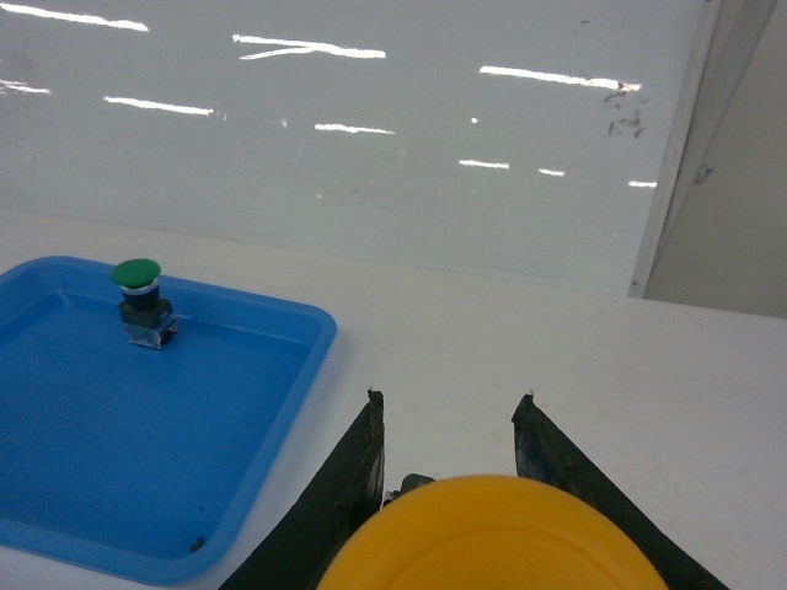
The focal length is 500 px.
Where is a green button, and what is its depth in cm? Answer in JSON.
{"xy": [135, 273], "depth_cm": 40.6}
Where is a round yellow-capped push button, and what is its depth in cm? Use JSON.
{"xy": [476, 531], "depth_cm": 6.2}
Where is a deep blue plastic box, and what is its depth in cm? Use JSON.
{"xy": [138, 451], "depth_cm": 35.6}
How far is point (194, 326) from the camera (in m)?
0.470
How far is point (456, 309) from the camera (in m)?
0.542
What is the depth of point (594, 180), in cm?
57.3
